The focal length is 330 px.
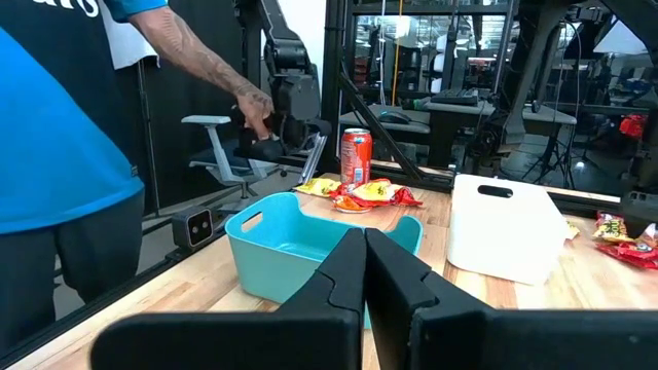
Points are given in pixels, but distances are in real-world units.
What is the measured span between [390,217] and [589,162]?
3.46 meters

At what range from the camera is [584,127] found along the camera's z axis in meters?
3.13

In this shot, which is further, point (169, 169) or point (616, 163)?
point (616, 163)

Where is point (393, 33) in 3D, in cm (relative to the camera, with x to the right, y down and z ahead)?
(61.5, -161.2, 353.1)

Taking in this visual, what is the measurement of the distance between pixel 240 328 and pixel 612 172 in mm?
3938

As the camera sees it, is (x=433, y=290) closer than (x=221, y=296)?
Yes

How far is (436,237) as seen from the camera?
1.752 ft

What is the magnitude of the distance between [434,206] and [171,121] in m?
2.05

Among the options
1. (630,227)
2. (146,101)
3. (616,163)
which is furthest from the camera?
(616,163)

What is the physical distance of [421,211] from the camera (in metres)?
0.64

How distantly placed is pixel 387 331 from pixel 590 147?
3.89 m

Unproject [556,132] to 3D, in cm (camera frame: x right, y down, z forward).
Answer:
(68.4, -16.4, 102.2)

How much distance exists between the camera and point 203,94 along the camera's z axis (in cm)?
230.9

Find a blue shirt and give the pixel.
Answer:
(51,154)

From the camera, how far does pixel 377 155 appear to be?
0.92 m

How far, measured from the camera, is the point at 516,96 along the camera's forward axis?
61.5cm

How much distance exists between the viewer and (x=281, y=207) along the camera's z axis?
1.499 feet

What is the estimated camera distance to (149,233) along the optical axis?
6.888 ft
